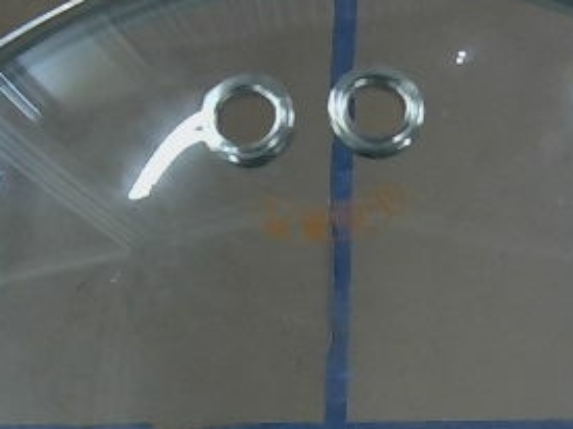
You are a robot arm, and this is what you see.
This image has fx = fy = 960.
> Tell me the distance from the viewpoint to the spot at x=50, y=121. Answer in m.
0.18 metres
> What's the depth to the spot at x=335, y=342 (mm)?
375 millimetres
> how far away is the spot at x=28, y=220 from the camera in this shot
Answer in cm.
19 centimetres
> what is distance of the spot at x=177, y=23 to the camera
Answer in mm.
177 millimetres
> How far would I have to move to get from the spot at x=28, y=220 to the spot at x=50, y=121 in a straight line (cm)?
2 centimetres
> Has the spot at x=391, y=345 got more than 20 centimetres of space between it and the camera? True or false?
true
